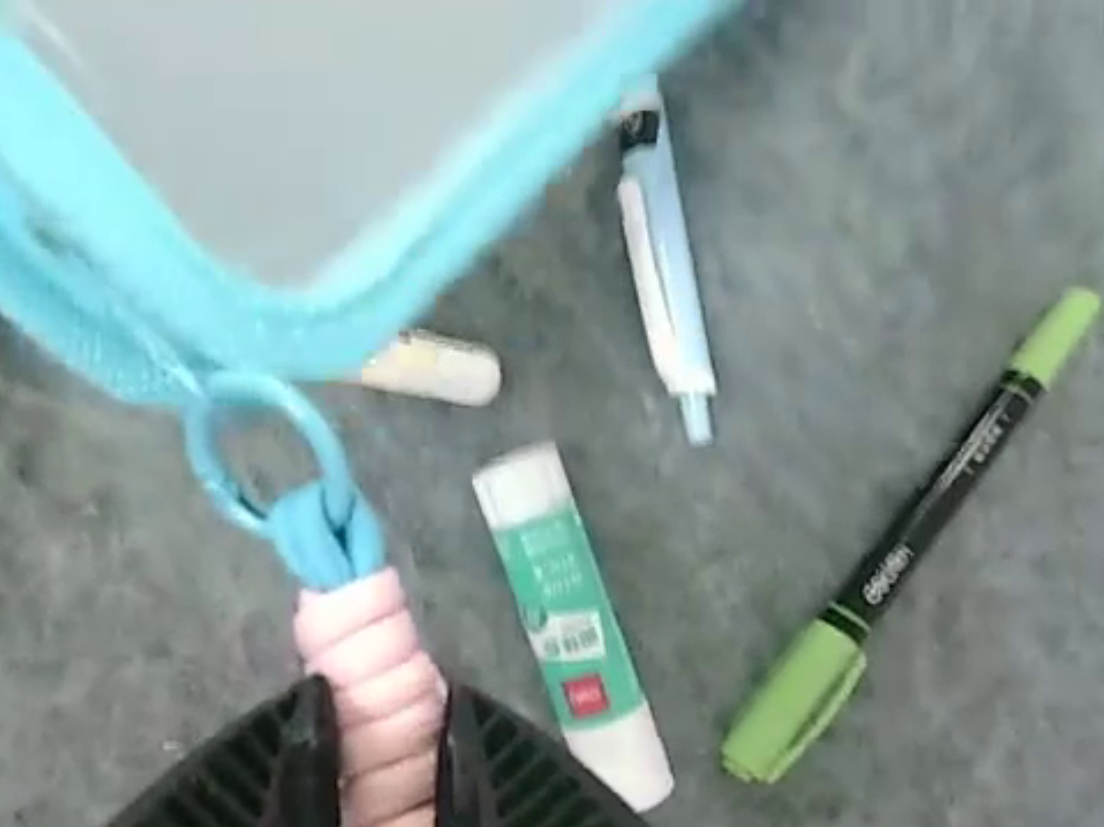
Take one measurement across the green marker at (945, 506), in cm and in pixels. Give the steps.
Physical size ≈ 14.5 cm
Opposite edges: (738, 777), (1101, 305)
Apparent size = sqrt((1101 - 738)^2 + (777 - 305)^2) = 595 px
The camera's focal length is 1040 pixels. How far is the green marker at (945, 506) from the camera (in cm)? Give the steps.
Distance from the camera = focal length * physical size / apparent size = 1040 * 14.5 / 595 = 25.3 cm
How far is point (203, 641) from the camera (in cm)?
22.7
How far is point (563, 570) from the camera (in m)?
0.23
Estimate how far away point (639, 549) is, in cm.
24.2
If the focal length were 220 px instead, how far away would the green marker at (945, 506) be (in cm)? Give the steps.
Distance from the camera = focal length * physical size / apparent size = 220 * 14.5 / 595 = 5.4 cm
